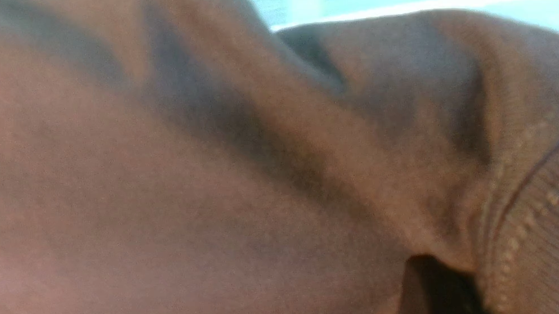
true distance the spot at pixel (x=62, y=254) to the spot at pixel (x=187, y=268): 1.5 inches.
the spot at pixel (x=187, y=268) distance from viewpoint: 5.9 inches.
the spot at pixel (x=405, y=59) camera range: 5.6 inches.
